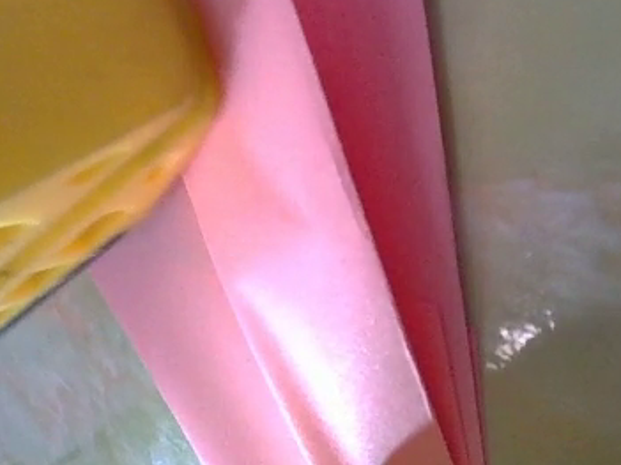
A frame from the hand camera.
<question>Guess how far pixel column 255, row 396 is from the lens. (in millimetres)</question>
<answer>106mm</answer>
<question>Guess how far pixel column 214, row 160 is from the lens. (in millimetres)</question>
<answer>91mm</answer>
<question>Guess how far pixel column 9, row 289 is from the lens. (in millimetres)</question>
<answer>87mm</answer>
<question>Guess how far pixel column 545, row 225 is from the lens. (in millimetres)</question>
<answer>61mm</answer>
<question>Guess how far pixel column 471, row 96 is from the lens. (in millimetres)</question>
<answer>64mm</answer>
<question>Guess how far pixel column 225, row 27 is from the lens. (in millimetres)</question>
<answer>81mm</answer>
